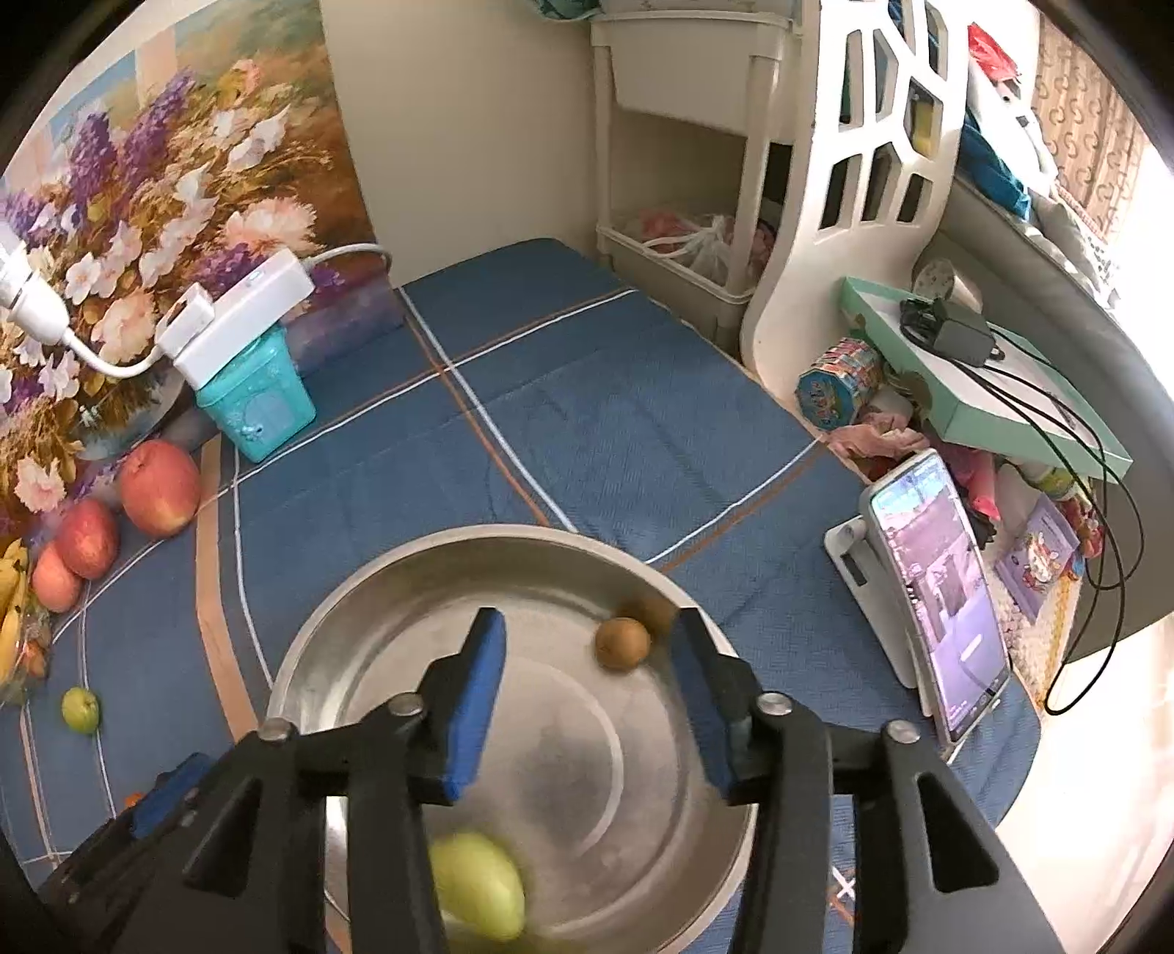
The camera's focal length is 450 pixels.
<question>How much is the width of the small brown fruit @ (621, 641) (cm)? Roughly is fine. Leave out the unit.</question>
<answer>3</answer>
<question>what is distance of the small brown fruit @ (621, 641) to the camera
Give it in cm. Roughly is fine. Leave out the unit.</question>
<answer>20</answer>
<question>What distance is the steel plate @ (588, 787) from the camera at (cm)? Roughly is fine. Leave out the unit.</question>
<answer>18</answer>
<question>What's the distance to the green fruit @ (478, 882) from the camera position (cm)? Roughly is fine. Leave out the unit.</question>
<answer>13</answer>
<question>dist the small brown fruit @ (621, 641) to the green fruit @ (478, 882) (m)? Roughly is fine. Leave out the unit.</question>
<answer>0.13</answer>
